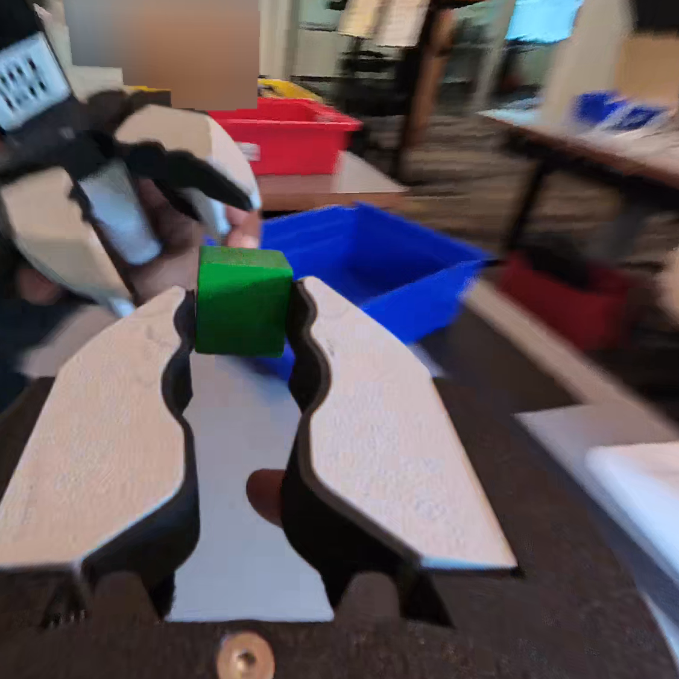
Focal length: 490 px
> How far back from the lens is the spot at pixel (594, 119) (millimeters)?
Depth: 2309 millimeters.
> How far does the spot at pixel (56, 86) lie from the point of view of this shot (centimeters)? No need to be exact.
I'd say 21 centimeters.
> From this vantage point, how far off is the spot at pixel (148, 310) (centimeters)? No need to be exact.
11 centimeters or so.
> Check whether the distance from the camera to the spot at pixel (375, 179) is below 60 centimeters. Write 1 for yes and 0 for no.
0
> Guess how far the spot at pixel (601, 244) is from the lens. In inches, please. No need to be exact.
94 inches.
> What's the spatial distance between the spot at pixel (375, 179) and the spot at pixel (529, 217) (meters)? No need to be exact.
~1.86 meters
